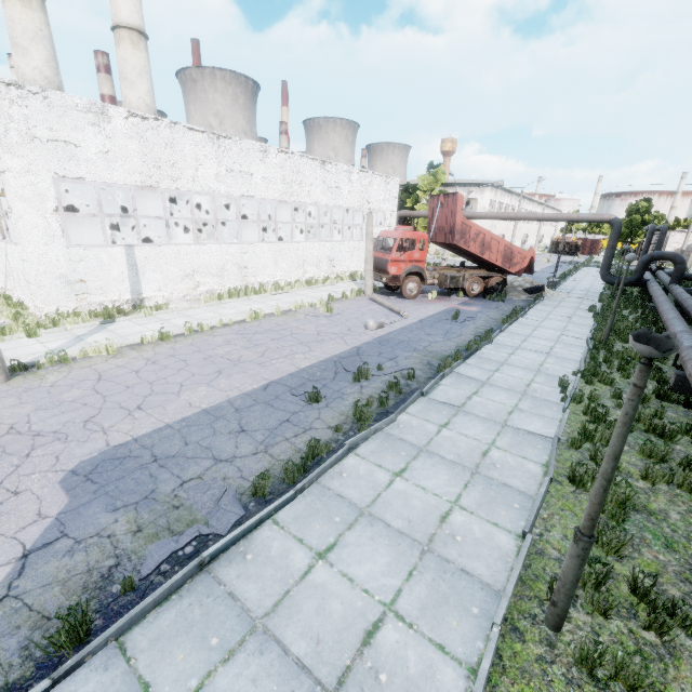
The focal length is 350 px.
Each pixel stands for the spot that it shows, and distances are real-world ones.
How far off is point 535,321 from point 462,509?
13.9m

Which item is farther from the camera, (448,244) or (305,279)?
(305,279)

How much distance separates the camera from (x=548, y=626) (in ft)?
12.3

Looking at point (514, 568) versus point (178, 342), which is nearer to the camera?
point (514, 568)

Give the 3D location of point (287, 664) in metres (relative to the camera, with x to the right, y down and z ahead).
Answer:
(-0.57, 3.10, 3.37)

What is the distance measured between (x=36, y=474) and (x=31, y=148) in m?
12.4

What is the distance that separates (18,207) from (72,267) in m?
2.45

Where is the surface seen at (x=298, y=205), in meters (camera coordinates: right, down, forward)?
(-5.19, -15.45, 38.19)

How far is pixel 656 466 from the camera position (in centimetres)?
650

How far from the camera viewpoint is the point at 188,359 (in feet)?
34.2

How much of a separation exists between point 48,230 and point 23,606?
45.0ft

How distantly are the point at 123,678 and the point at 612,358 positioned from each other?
542 inches

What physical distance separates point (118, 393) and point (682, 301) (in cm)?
2396

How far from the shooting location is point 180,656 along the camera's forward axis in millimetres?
3391

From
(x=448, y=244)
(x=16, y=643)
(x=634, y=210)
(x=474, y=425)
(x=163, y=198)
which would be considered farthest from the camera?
(x=634, y=210)

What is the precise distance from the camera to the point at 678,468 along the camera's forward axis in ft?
21.2

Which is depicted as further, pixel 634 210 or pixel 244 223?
pixel 634 210

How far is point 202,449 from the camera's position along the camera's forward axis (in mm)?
6430

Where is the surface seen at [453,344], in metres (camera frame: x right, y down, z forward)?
(3.98, -0.06, 12.81)

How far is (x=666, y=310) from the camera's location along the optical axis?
14.1 metres

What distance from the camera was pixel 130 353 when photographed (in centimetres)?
1071

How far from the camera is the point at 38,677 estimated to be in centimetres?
320

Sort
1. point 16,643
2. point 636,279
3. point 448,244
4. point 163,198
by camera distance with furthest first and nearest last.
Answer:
1. point 636,279
2. point 448,244
3. point 163,198
4. point 16,643
